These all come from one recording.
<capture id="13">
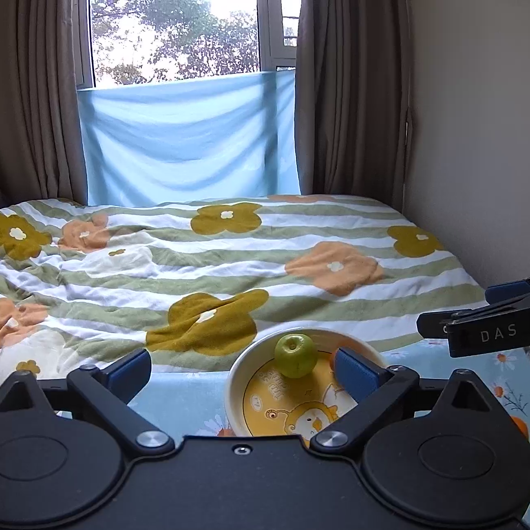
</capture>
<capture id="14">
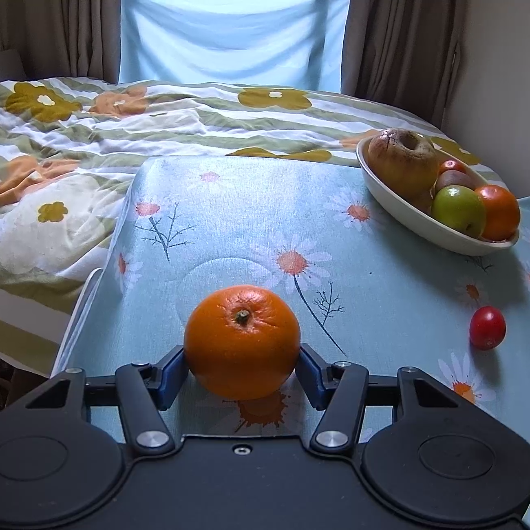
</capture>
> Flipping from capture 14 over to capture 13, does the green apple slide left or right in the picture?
left
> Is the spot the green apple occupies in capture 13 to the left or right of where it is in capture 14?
left
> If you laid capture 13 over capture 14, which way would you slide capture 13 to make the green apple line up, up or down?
up
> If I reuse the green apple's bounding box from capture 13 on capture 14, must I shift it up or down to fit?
up
